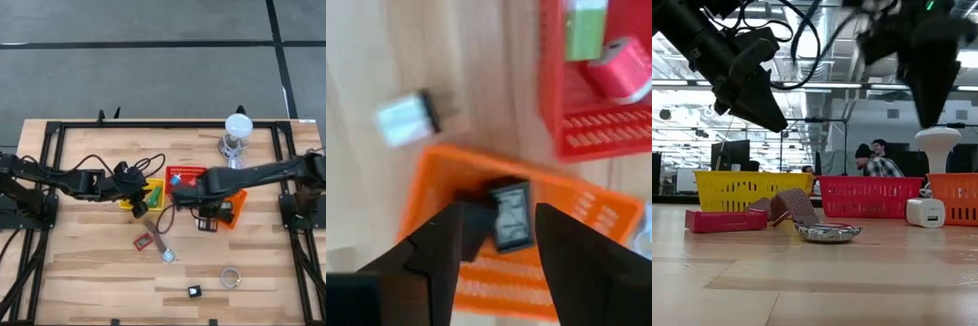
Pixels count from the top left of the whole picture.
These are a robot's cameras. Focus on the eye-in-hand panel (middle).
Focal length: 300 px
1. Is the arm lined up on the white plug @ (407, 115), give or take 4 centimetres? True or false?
False
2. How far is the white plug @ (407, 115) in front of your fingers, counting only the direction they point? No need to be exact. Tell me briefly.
Looks like 8 centimetres.
